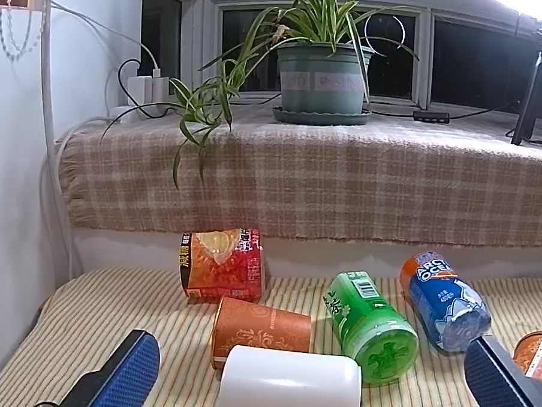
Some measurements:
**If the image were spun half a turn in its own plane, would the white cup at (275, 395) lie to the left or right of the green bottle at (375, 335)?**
right

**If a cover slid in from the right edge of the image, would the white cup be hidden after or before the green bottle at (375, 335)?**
after

